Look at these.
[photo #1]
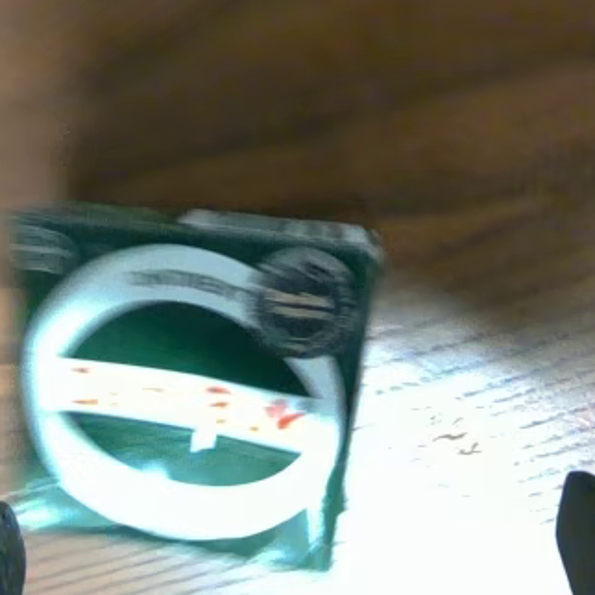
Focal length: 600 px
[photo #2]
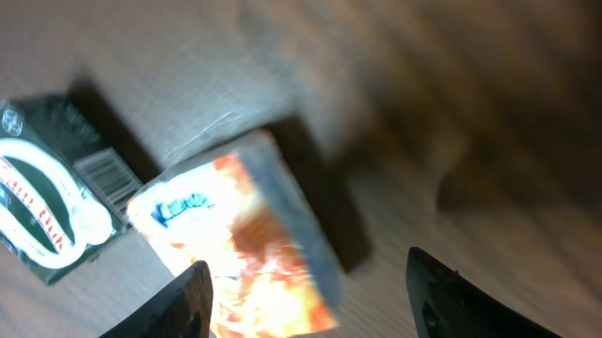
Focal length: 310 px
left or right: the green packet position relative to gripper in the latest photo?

Left.

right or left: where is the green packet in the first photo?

Left.

